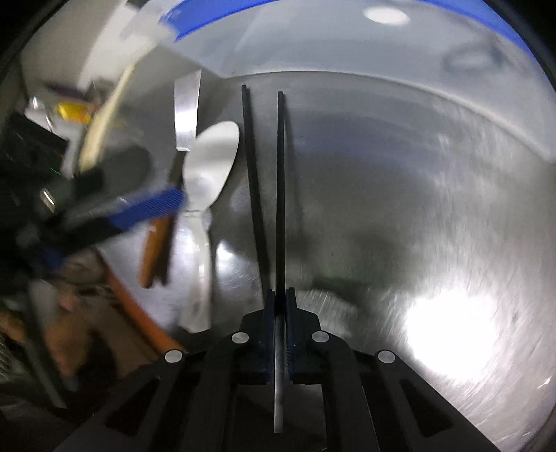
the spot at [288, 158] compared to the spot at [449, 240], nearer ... the spot at [449, 240]
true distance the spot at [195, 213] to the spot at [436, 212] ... 22 centimetres
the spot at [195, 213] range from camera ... 21 centimetres
